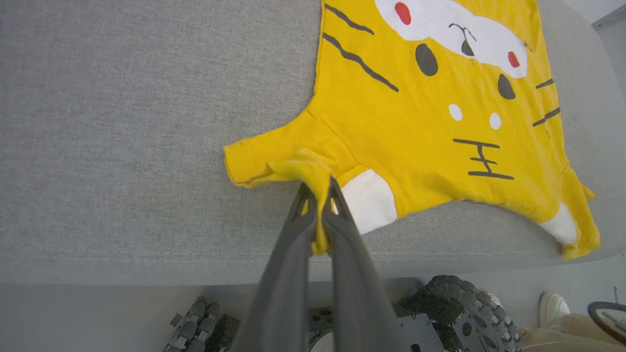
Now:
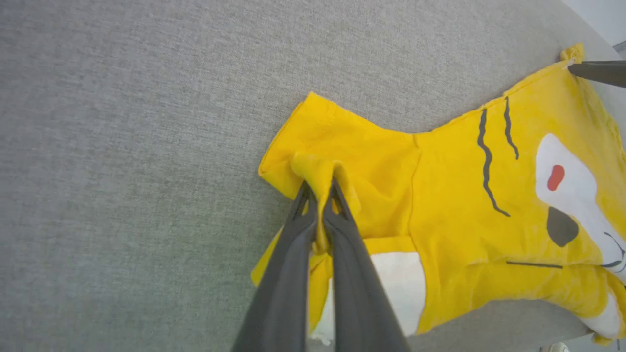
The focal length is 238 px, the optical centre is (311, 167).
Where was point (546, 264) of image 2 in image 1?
[499, 174]
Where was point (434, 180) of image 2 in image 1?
[407, 113]
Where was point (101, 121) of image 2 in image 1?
[191, 76]
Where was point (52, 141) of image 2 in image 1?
[163, 88]
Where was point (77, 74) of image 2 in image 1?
[173, 48]
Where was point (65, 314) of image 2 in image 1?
[176, 194]
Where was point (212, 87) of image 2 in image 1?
[254, 53]
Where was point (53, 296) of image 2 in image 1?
[169, 182]
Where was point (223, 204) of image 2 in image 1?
[267, 127]
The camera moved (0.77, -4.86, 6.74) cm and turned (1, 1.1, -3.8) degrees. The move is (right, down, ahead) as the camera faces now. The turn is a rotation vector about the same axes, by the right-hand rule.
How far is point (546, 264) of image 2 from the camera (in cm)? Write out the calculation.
In image 1: (499, 174)
Lens distortion: too large to triangulate
Depth by eye ≈ 16.7 cm
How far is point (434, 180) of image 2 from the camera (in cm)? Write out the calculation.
In image 1: (407, 113)
Lens distortion: small
Without the rotation = (407, 113) rotated by (-1, -1.1, 3.8) degrees = (405, 124)
Shift in y = 124 - 180 = -56 px
Pixels from centre = 124 - 167 = -43 px
Depth = (focal length × move down - pixels from centre × move ahead) / shift = (238 × (-4.86) - (-43) × 6.74) / (-56) = (-1156.68 - (-289.82)) / (-56) = -866.86 / (-56) = 15.5 cm
